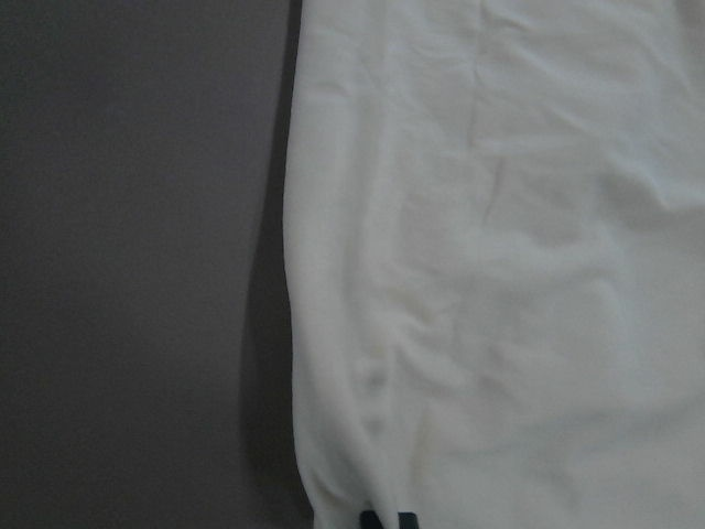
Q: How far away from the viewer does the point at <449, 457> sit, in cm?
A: Approx. 17.3 centimeters
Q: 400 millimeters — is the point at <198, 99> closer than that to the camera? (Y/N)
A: Y
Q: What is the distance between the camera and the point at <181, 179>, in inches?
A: Approx. 6.7 inches
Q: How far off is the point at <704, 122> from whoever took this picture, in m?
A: Approx. 0.215 meters
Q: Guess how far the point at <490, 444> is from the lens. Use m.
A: Approx. 0.177 meters
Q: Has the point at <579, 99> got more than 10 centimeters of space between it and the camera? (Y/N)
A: Y
